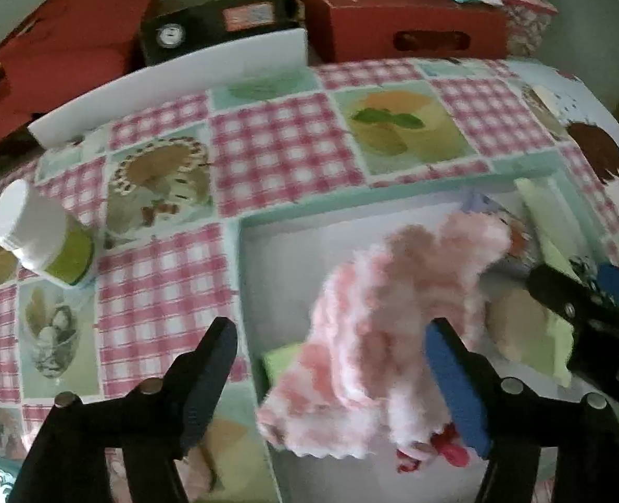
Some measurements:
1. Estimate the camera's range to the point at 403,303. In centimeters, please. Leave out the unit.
14.8
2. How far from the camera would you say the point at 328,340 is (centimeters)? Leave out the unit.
16.0
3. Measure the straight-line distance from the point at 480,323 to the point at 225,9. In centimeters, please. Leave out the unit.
39.3
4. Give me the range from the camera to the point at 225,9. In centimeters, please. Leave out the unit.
28.0
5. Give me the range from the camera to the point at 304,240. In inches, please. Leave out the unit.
9.2
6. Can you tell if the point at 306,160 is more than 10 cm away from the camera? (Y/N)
Y
